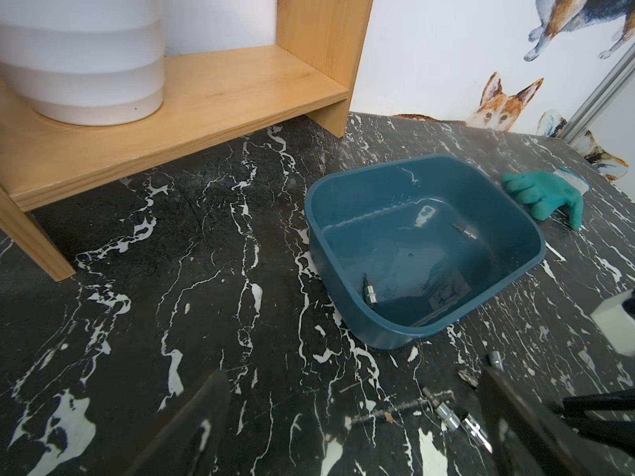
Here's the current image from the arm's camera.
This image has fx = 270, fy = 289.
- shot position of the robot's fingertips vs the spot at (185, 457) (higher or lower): higher
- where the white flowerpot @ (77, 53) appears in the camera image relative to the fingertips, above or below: above
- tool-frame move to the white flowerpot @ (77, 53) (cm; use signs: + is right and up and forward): (-17.8, 10.7, 13.7)
